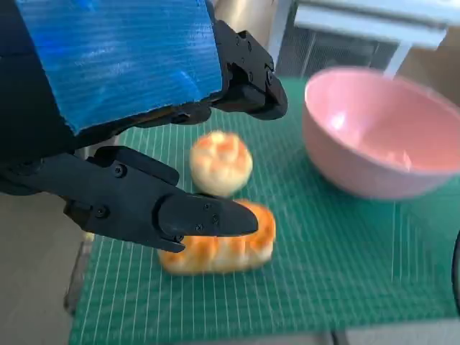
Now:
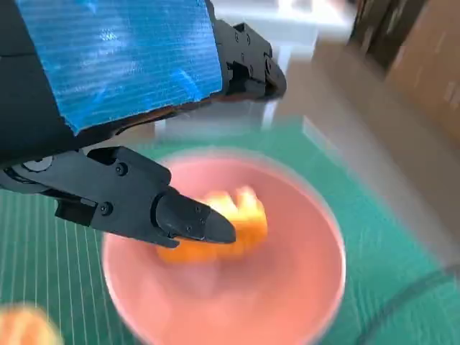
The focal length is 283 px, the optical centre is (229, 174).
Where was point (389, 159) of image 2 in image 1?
out of view
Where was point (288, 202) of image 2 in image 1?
[425, 118]
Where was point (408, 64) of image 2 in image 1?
out of view
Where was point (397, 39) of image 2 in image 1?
out of view
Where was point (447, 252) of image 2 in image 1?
out of view
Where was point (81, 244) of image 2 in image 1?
[249, 129]
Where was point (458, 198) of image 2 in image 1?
out of view
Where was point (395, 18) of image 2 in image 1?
out of view
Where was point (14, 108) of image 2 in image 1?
on the gripper
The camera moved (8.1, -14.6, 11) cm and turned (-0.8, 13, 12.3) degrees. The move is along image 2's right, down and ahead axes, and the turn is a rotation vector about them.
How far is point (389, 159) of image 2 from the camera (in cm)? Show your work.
In image 1: out of view, so can't triangulate
Estimated depth ≈ 163.7 cm
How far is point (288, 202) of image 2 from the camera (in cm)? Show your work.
In image 1: (425, 118)
Lens distortion: small
Corrected for the turn = (425, 118) rotated by (0.8, -13, -12.3) degrees = (328, 91)
Disparity in y = 91 − 202 = -111 px
Pixels from centre = 91 − 174 = -83 px
Depth = (focal length × move down − pixels from centre × move ahead) / disparity = (283 × (-14.6) − (-83) × 11) / (-111) = (-4131.8 − (-913)) / (-111) = -3218.8 / (-111) = 29.0 cm
